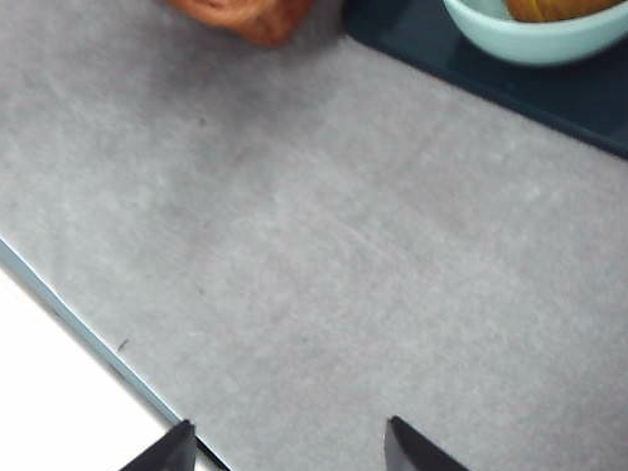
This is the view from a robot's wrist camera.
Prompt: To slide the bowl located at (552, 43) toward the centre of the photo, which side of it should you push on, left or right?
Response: Right

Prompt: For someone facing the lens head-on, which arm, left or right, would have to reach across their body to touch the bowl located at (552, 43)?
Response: Right

